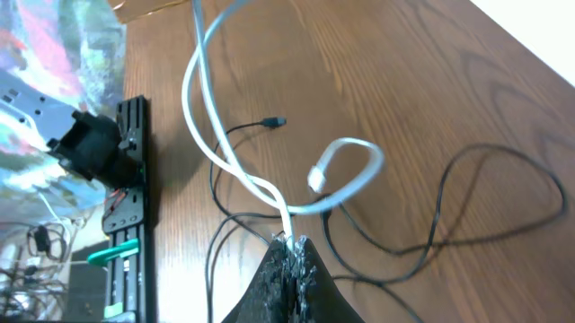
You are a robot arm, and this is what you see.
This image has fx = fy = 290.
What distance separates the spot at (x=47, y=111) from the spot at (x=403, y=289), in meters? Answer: ~0.506 m
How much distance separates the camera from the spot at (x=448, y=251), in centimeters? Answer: 38.7 cm from the camera.
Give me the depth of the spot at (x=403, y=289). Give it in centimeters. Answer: The depth is 37.4 cm.
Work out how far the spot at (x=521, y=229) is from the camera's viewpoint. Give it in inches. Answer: I'd estimate 15.1 in.
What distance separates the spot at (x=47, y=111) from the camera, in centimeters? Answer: It's roughly 36.2 cm from the lens.
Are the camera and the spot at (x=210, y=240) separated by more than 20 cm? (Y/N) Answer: Y
